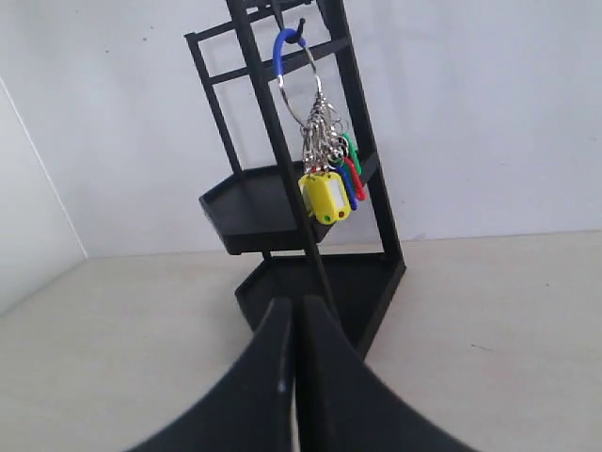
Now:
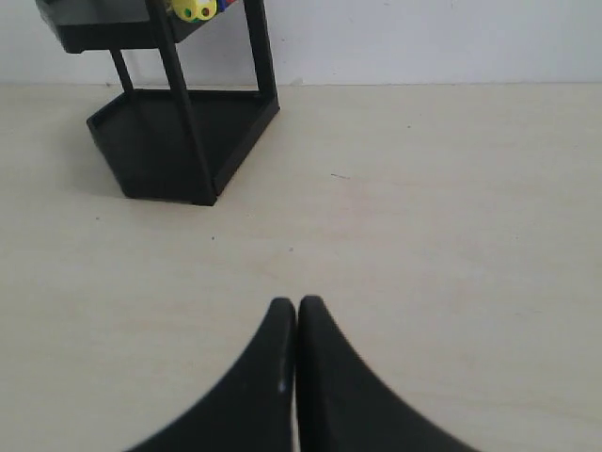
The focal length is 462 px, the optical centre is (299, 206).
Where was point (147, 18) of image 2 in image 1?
[295, 227]
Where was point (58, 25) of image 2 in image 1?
[224, 235]
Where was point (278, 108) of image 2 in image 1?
[405, 268]
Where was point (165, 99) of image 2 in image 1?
[300, 265]
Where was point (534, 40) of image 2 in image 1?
out of view
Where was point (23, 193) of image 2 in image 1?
[185, 366]
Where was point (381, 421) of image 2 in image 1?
on the gripper
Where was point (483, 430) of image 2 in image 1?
out of view
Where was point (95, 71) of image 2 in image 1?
hidden
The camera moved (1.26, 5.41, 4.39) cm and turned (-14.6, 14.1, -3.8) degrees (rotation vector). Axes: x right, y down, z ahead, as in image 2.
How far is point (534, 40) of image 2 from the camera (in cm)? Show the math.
Match in image 1: out of view, so can't triangulate
Depth ≈ 57.4 cm
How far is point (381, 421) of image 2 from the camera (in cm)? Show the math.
Match in image 1: it moves with the camera, so can't triangulate
Depth ≈ 6.6 cm
